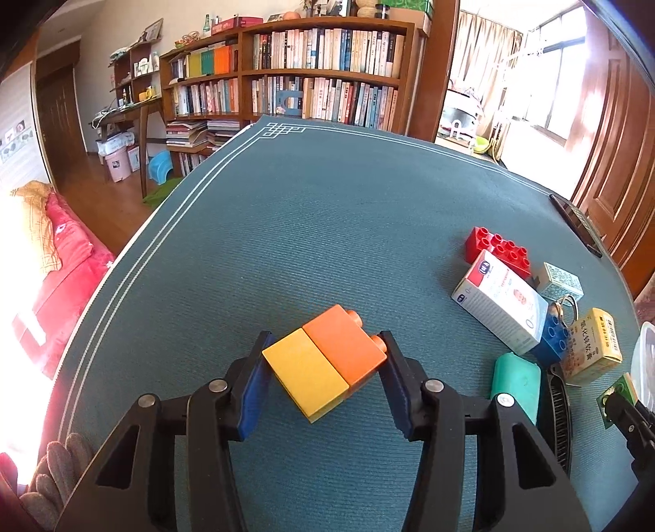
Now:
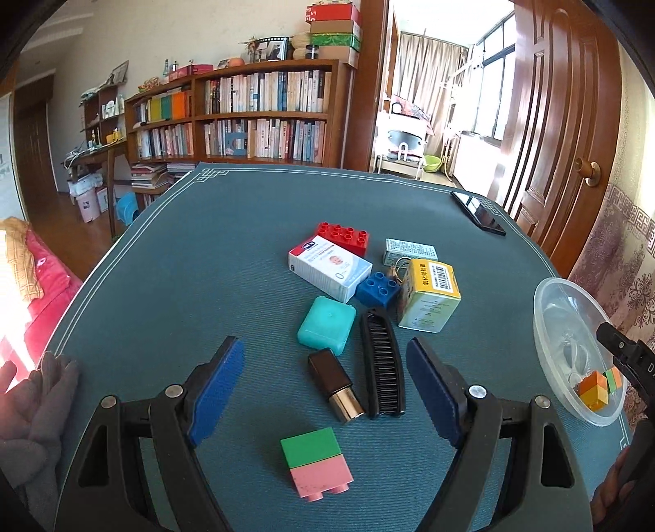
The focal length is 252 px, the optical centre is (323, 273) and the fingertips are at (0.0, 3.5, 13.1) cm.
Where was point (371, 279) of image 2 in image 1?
[551, 327]
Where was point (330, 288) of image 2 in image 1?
[512, 337]
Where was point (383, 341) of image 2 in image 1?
[561, 410]
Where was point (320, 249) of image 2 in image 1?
[499, 275]
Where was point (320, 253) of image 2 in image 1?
[502, 283]
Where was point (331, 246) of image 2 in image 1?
[507, 272]
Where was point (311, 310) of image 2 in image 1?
[503, 374]
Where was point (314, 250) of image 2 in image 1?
[494, 277]
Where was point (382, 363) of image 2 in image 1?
[560, 437]
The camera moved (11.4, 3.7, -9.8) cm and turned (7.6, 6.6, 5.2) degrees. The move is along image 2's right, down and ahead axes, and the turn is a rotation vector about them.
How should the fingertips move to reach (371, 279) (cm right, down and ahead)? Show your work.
In image 1: (551, 327)
Lens distortion: too large to triangulate
Depth ≈ 24.2 cm
Right of the camera = (x - centre x) · depth / focal length = (371 - 323) · 24.2 / 252 = 4.6 cm
Down from the camera = (y - centre y) · depth / focal length = (279 - 273) · 24.2 / 252 = 0.6 cm
From the fingertips = (right, down, depth) - fingertips = (4.6, 0.6, 24.2) - (0.0, 3.5, 13.1) = (4.6, -2.9, 11.1) cm
If I closed now, would that point be between the fingertips? no
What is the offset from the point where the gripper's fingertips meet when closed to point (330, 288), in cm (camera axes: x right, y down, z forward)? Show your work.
In image 1: (512, 337)
Lens distortion: too large to triangulate
Depth ≈ 24.3 cm
Right of the camera = (x - centre x) · depth / focal length = (330 - 323) · 24.3 / 252 = 0.7 cm
Down from the camera = (y - centre y) · depth / focal length = (288 - 273) · 24.3 / 252 = 1.4 cm
From the fingertips = (right, down, depth) - fingertips = (0.7, 1.4, 24.3) - (0.0, 3.5, 13.1) = (0.7, -2.1, 11.2) cm
If I closed now, would that point be between the fingertips? no
